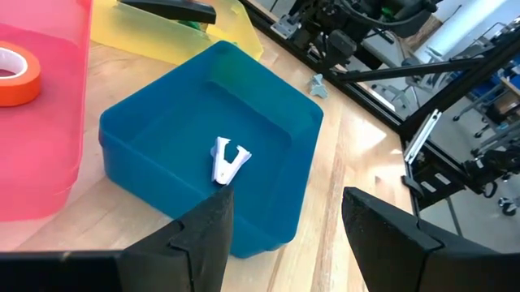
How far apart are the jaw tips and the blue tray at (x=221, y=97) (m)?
approximately 0.316 meters
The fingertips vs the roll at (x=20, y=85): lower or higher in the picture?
lower
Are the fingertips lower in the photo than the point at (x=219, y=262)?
no
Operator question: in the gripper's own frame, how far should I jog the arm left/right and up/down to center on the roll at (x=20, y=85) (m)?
0.223 meters left, 0.029 meters up
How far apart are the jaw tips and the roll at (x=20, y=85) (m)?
approximately 0.264 meters
